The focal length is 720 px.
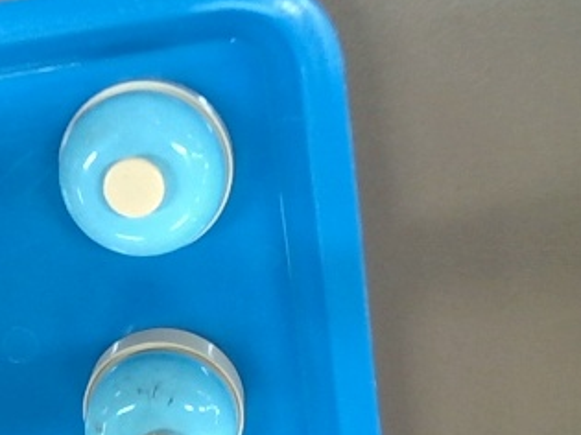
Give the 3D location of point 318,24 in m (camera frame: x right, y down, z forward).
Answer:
(0.008, -0.061, 0.229)

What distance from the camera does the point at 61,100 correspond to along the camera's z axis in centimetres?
25.8

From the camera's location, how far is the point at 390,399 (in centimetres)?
29.8

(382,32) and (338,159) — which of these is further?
(382,32)

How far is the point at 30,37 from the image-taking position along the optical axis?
0.737 feet

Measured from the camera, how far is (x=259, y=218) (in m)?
0.273

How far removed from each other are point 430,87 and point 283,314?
101mm

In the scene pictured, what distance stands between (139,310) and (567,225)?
0.545 feet

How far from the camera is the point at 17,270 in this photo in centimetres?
27.3

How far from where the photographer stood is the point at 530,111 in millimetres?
273

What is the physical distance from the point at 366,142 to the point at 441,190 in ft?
0.112

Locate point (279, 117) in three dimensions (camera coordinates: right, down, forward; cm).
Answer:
(-0.5, -3.6, 26.0)

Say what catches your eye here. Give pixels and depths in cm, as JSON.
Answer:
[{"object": "bell", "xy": [166, 415], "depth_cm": 25.1}]

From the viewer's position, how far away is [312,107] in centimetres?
23.5

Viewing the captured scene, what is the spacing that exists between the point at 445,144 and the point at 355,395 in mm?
97

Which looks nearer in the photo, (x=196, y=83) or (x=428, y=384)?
(x=196, y=83)

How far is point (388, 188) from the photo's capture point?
0.277 m

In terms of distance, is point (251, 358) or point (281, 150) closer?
point (281, 150)
